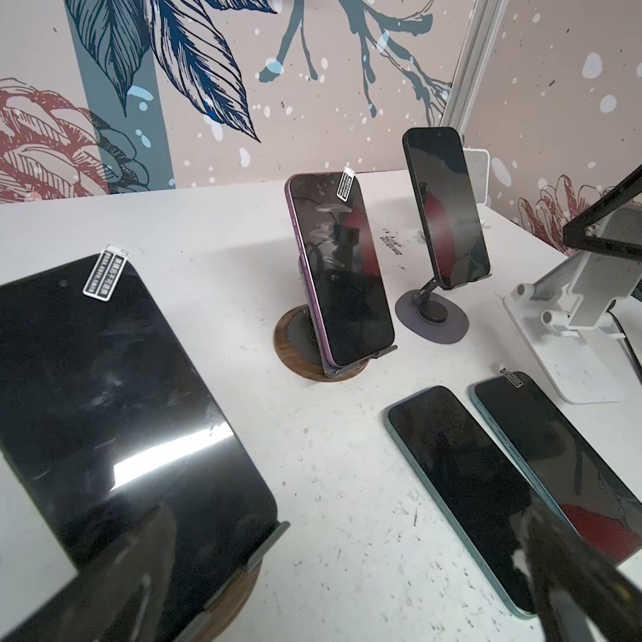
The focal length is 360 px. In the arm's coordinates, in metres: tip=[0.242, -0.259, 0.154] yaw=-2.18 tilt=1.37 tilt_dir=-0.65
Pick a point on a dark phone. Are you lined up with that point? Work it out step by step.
Dark phone: at (567, 471)
Going straight down, the gripper lands: below the image
Offset right in the image ≈ 0.206 m
Offset up in the image ≈ 0.106 m
Image right, in the arm's axes = (cos(yaw), sin(yaw)) = (cos(-2.18), sin(-2.18)) = (-0.572, -0.820)
Image up, in the arm's axes = (-sin(yaw), cos(yaw)) = (0.820, -0.572)
Move = offset right × image right + offset up × image up = 0.206 × (-0.572, -0.820) + 0.106 × (0.820, -0.572) = (-0.031, -0.230) m
Target = tip + move = (0.242, -0.259) + (-0.031, -0.230) = (0.211, -0.489) m
Length of the move = √((-0.031)² + (-0.230)²) = 0.232 m
Lined up (within 0.02 m)? 0.232 ≥ 0.02, so no
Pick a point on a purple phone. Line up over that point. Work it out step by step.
Purple phone: at (349, 308)
Going straight down, the gripper lands: below the image
Offset right in the image ≈ 0.022 m
Offset up in the image ≈ 0.192 m
Image right, in the arm's axes = (cos(yaw), sin(yaw)) = (cos(-2.18), sin(-2.18)) = (-0.572, -0.820)
Image up, in the arm's axes = (-sin(yaw), cos(yaw)) = (0.820, -0.572)
Move = offset right × image right + offset up × image up = 0.022 × (-0.572, -0.820) + 0.192 × (0.820, -0.572) = (0.145, -0.128) m
Target = tip + move = (0.242, -0.259) + (0.145, -0.128) = (0.387, -0.387) m
Length of the move = √(0.145² + (-0.128)²) = 0.193 m
Lined up already (within 0.02 m)? 0.193 ≥ 0.02, so no
